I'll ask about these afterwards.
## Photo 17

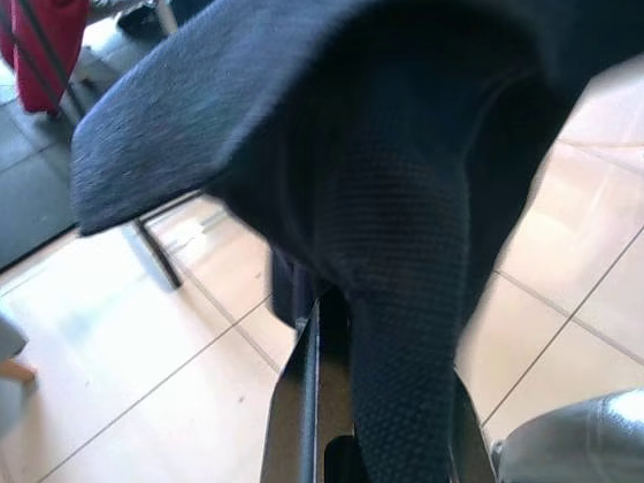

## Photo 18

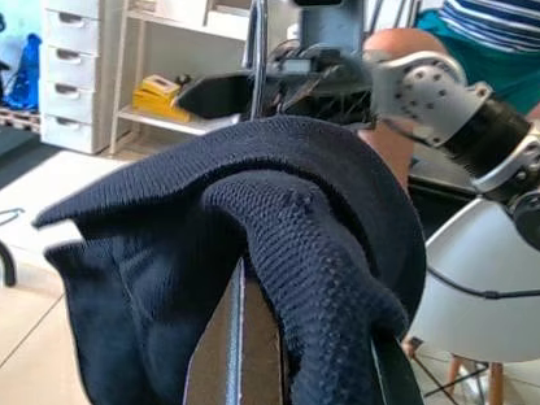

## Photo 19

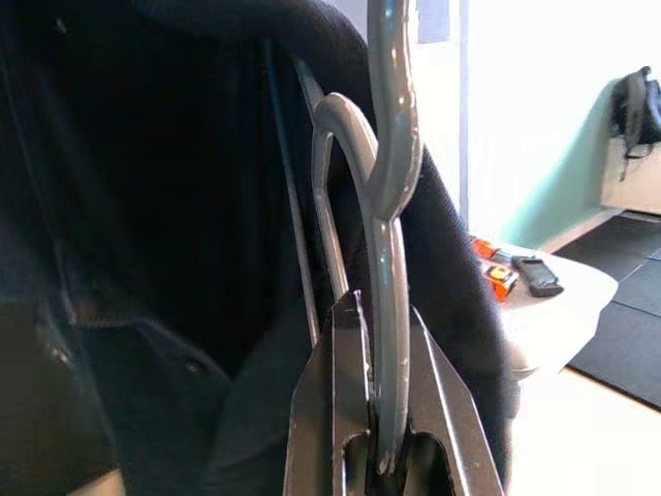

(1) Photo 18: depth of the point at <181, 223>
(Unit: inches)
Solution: 4.3 inches
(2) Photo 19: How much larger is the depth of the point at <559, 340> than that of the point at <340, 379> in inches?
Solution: 34.3 inches
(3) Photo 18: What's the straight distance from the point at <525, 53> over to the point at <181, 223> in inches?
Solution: 45.5 inches
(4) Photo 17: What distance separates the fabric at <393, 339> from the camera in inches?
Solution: 2.4 inches
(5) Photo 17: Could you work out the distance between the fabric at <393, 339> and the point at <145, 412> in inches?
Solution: 43.5 inches
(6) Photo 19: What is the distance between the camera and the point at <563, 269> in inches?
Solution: 44.3 inches
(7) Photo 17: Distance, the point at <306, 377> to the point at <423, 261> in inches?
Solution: 1.0 inches
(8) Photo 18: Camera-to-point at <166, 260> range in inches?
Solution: 4.4 inches
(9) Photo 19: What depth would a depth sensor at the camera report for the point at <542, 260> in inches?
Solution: 44.4 inches
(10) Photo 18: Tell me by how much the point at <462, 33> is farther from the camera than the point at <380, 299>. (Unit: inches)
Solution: 41.4 inches
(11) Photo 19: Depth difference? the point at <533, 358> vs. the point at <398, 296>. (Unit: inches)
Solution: 33.1 inches
